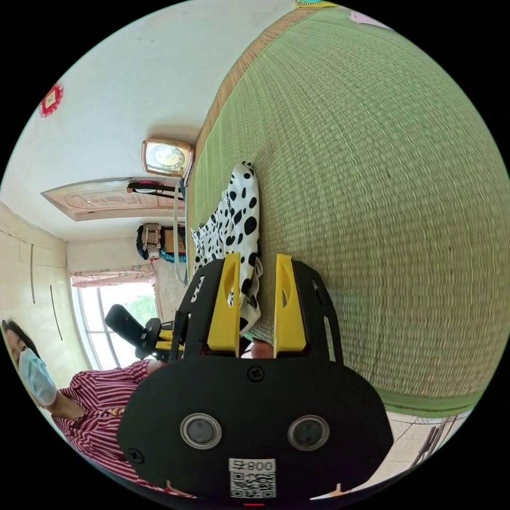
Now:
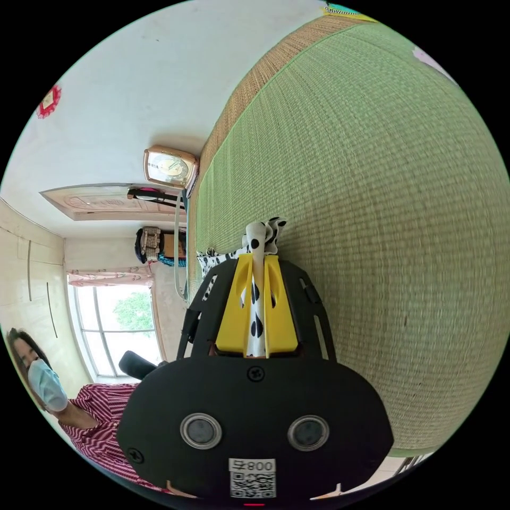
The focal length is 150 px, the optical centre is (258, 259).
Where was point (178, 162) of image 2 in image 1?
[175, 152]
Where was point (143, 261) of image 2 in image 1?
[145, 257]
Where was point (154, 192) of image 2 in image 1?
[153, 184]
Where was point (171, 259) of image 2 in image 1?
[172, 255]
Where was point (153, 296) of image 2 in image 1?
[157, 293]
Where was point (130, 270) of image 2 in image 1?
[133, 269]
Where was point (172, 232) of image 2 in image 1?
[171, 228]
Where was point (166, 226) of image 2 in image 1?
[165, 222]
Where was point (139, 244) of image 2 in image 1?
[140, 240]
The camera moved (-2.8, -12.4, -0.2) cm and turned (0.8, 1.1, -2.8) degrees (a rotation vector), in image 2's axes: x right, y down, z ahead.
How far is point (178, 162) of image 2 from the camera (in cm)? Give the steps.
In image 1: (175, 152)
Lens distortion: too large to triangulate
Depth by eye: about 82.4 cm
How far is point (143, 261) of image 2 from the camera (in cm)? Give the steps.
In image 1: (145, 257)
Lens distortion: too large to triangulate
Depth by eye: about 203.1 cm
